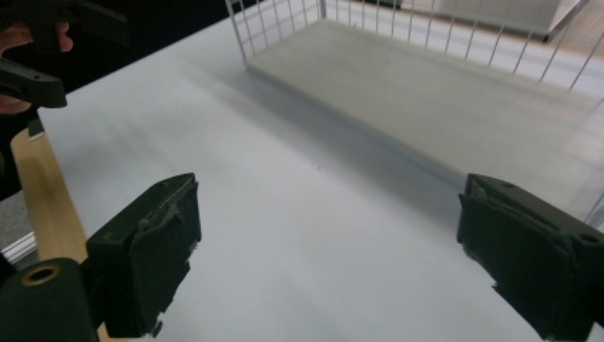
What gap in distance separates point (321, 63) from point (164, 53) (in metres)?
0.288

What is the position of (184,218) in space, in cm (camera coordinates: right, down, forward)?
(-3.1, 1.3, 8.3)

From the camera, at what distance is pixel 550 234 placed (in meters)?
0.064

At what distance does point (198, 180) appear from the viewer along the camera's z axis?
0.307m

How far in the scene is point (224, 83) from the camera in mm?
420

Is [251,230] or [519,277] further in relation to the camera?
[251,230]

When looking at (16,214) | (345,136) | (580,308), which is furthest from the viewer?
(16,214)

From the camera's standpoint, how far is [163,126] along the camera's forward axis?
1.236ft

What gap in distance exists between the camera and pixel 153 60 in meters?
0.501

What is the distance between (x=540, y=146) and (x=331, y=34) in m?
0.294

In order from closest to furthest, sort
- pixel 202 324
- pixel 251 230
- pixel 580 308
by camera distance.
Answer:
pixel 580 308, pixel 202 324, pixel 251 230

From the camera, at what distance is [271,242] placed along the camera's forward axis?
248mm

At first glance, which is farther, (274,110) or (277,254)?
(274,110)

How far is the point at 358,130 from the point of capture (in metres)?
0.316

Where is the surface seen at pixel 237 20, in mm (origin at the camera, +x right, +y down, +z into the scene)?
(-116, -271, 558)

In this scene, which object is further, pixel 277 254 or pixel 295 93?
pixel 295 93

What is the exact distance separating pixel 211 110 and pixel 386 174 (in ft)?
0.750

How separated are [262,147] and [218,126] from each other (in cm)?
7.2

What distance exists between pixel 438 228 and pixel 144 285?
0.218m

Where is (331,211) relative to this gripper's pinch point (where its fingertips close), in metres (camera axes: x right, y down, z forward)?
(0.016, 0.028, 0.147)

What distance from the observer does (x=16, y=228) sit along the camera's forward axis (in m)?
1.266

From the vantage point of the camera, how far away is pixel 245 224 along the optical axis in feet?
0.864

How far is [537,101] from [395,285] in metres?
0.222

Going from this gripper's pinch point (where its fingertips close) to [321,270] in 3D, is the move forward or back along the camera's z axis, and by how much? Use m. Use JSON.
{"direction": "forward", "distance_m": 0.115}

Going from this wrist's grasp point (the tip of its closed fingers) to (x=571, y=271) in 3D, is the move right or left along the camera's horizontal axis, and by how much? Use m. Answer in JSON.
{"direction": "right", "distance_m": 0.044}

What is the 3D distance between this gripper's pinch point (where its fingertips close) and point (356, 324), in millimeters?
130

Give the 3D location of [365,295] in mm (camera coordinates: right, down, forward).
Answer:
(44, 85, 210)
